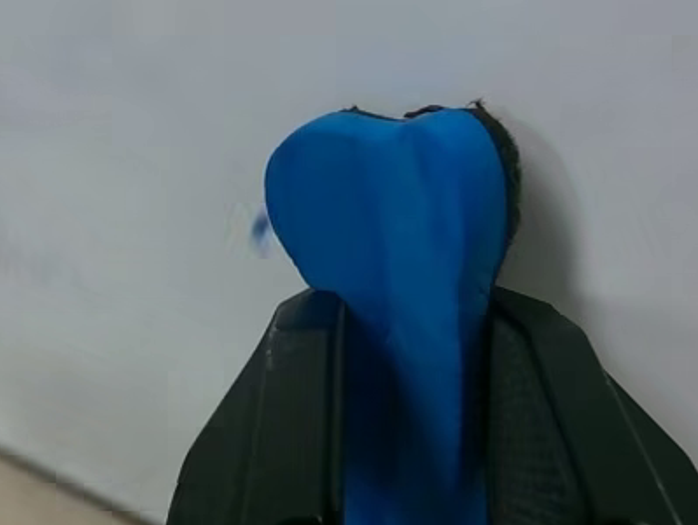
Question: Kindly provide the distance between the spot at (614,268) and the blue eraser at (396,251). (Unit: inches) Leave out the unit.
Answer: 1.4

Question: Distance of the spot at (308,408) from the lens? (Unit: inches) Leave out the unit.
Answer: 2.7

Question: Which one is closer up, the spot at (217,140) or the blue eraser at (396,251)?
Answer: blue eraser at (396,251)

